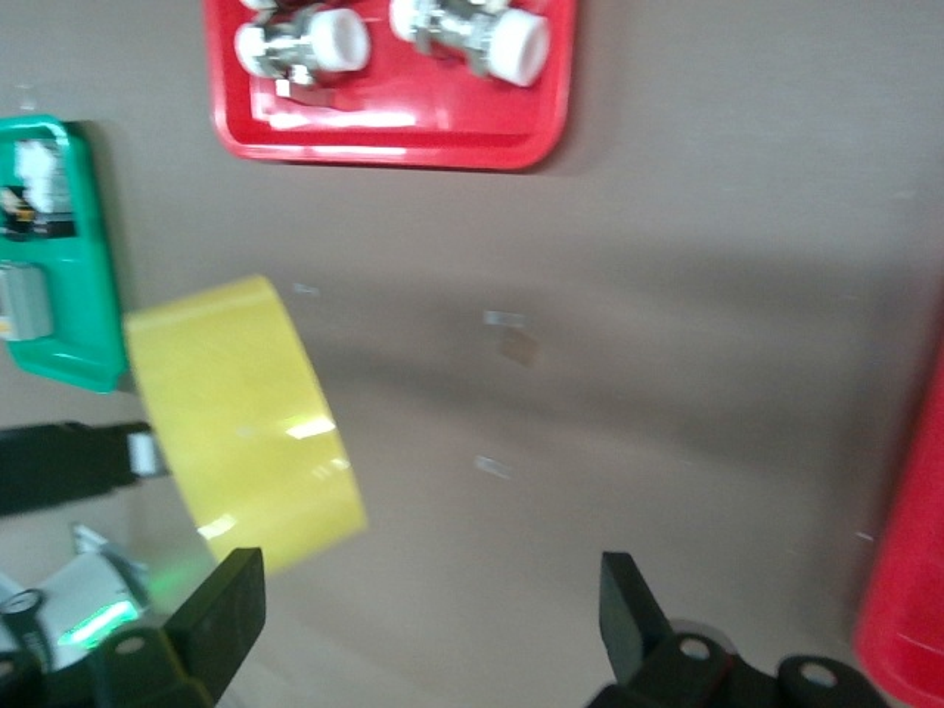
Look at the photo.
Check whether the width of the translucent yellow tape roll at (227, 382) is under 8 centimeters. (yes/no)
yes
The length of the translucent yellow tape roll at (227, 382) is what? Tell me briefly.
around 11.5 centimeters
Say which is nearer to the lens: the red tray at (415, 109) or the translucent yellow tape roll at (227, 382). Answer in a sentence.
The translucent yellow tape roll is nearer the lens.
